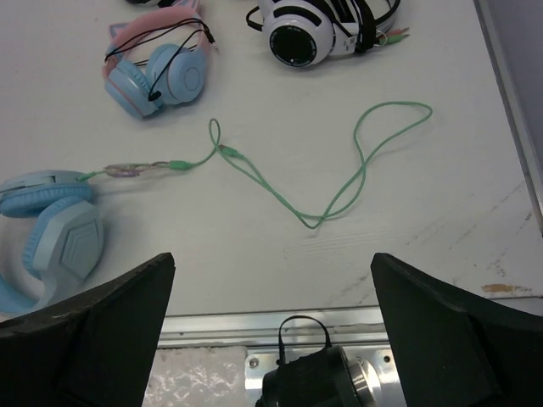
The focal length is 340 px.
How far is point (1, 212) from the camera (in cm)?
43.5
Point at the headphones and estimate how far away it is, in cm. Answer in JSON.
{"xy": [64, 242], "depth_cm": 39.4}
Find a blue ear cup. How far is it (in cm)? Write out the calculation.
Location: (127, 85)
Edge pixels: (119, 104), (146, 78)
Size in pixels = √((146 - 119)² + (104 - 78)²) = 37 px
Actual size ≈ 5.4 cm
Distance = focal length × actual size / size in pixels = 340 × 5.4 / 37 = 49.6 cm
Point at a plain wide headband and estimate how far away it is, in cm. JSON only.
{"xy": [163, 17], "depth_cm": 55.9}
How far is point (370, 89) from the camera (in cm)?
46.3
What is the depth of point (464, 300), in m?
0.087
